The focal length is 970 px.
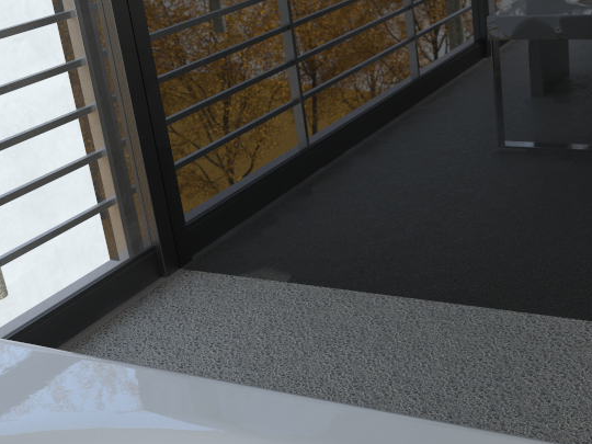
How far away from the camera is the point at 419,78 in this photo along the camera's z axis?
7.50 feet

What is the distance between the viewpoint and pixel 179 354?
2448 millimetres

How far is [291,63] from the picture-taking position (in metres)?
2.46

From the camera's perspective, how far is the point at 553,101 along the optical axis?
2.13 metres

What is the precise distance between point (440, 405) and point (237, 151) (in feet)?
3.13

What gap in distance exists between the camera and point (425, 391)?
2.12m

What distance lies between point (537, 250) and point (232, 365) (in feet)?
2.56

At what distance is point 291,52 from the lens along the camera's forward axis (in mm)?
2447

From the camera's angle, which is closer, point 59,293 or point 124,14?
point 124,14

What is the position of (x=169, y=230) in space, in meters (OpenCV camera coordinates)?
(-0.37, 0.03, 2.89)

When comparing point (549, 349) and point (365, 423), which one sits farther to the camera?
point (549, 349)

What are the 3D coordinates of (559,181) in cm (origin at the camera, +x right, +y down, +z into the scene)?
(61, -9, 220)

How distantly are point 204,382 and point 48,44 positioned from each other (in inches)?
132

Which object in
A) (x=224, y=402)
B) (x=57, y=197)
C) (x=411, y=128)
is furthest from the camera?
(x=57, y=197)

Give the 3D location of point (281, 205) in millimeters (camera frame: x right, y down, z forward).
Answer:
(-39, -45, 2653)

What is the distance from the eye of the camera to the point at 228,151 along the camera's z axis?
2.68 meters

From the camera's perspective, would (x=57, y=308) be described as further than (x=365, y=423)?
Yes

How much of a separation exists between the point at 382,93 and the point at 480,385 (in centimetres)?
74

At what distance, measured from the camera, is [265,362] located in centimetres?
235

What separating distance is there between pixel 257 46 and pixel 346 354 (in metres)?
0.81

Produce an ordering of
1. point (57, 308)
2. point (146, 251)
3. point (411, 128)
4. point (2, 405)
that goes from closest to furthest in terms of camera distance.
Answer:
point (2, 405)
point (411, 128)
point (57, 308)
point (146, 251)

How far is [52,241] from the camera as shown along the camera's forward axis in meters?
4.40

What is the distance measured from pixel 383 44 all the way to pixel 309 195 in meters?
0.49
